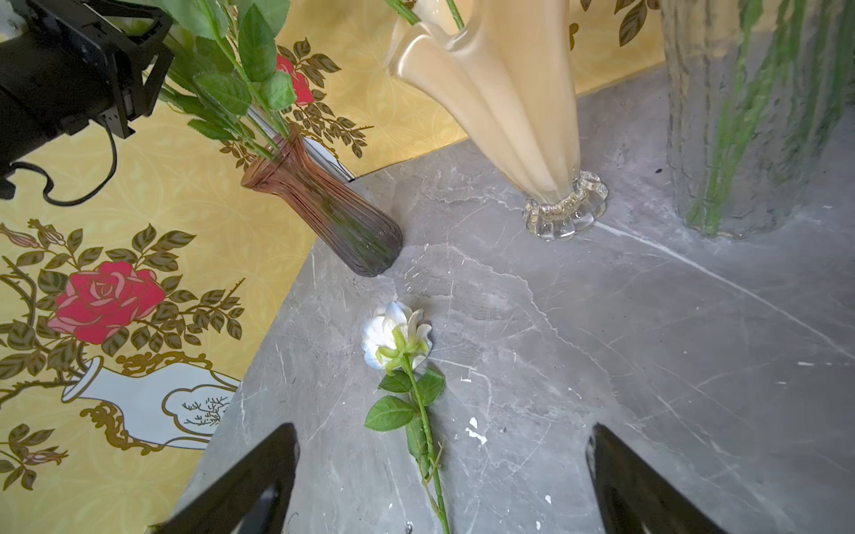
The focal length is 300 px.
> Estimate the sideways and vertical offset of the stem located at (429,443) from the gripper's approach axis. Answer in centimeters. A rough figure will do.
The gripper should go 1 cm to the left and 17 cm down.
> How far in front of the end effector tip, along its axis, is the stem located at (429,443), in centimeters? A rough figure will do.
That'd be 12 cm.
